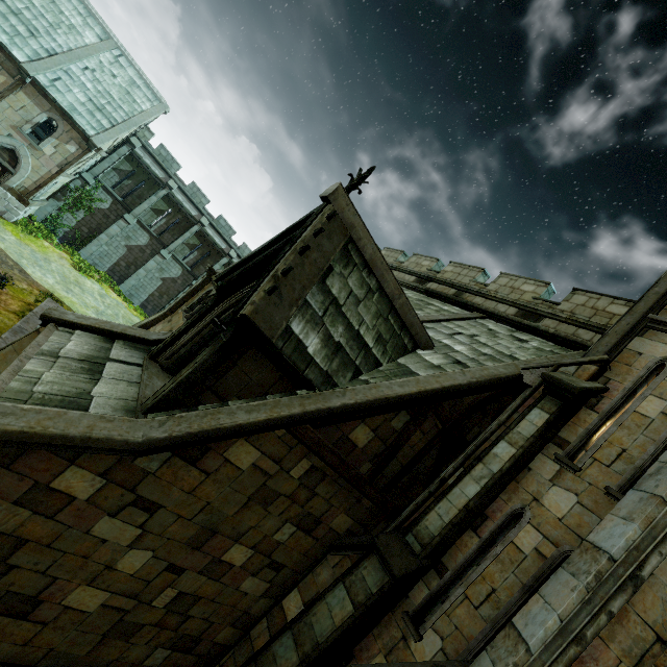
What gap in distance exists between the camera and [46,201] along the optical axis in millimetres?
24500

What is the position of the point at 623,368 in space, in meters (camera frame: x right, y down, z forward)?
(6.34, 0.76, 7.29)

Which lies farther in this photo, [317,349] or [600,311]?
[600,311]

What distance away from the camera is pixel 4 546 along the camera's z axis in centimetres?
469

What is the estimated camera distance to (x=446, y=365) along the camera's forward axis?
851 centimetres

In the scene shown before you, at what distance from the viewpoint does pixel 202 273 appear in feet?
104

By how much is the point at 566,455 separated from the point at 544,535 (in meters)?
1.62

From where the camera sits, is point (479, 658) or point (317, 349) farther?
point (317, 349)

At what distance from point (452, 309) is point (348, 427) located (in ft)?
30.4

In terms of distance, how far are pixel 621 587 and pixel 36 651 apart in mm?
8555

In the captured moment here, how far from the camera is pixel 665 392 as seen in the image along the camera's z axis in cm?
658

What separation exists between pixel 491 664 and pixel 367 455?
374 centimetres

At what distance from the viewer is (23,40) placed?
1961cm

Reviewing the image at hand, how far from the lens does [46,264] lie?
854 inches

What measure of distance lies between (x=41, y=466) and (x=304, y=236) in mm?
5338

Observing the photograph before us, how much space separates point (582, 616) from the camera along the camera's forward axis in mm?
3674

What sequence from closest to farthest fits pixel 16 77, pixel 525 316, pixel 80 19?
1. pixel 525 316
2. pixel 16 77
3. pixel 80 19

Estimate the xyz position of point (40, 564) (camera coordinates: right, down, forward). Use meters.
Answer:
(-4.39, 3.45, 4.99)

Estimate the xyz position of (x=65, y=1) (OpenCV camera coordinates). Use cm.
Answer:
(-1730, -2140, 2150)

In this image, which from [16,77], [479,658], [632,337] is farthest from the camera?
[16,77]

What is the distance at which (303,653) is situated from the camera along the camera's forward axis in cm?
601

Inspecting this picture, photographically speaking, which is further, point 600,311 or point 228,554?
point 600,311

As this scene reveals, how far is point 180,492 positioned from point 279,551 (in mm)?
2867
